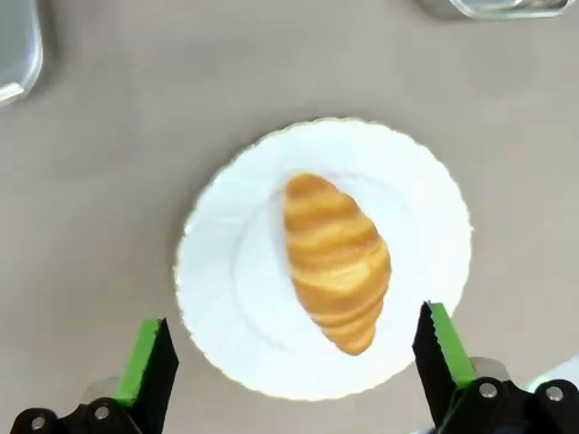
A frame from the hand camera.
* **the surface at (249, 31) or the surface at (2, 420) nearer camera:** The surface at (249, 31)
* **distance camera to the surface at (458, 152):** 313 mm
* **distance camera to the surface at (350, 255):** 273 mm
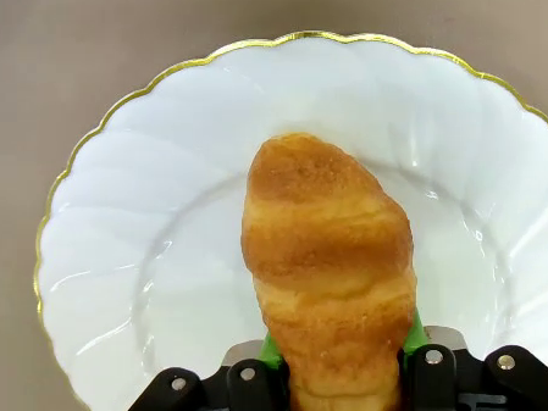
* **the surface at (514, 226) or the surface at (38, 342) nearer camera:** The surface at (514, 226)
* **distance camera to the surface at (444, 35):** 124 mm
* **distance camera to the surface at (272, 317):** 113 mm
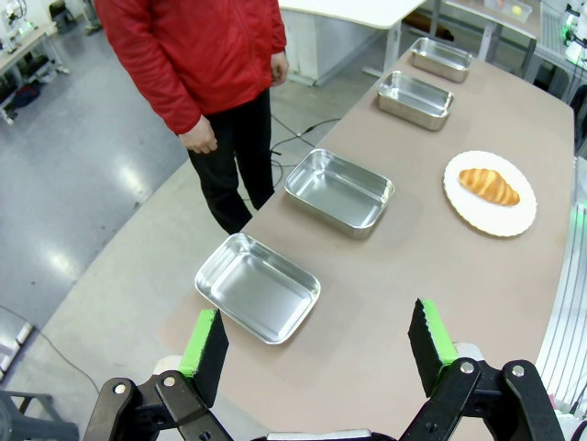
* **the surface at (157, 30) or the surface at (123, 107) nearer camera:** The surface at (157, 30)
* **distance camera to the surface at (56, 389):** 1286 mm
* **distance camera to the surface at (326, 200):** 638 mm
